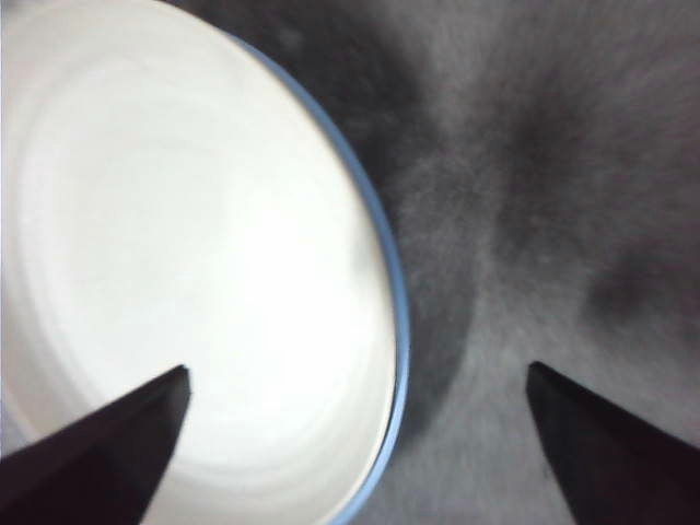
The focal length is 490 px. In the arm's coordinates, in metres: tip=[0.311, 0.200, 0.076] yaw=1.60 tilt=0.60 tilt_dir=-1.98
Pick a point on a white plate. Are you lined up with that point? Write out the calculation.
White plate: pixel (187, 252)
Spot straight below the gripper: (434, 335)
Offset right in the image ≈ -0.095 m
Offset up in the image ≈ 0.024 m
Image right, in the arm's axes = (cos(yaw), sin(yaw)) = (cos(1.60), sin(1.60)) = (-0.029, 1.000)
Image up, in the arm's axes = (-sin(yaw), cos(yaw)) = (-1.000, -0.029)
Move = offset right · image right + offset up · image up = -0.095 · (-0.029, 1.000) + 0.024 · (-1.000, -0.029) = (-0.021, -0.096) m
New position = tip + move = (0.311, 0.200) + (-0.021, -0.096) = (0.290, 0.104) m
Distance to move = √((-0.021)² + (-0.096)²) = 0.098 m
Lined up (within 0.02 m)? 0.098 ≥ 0.02, so no
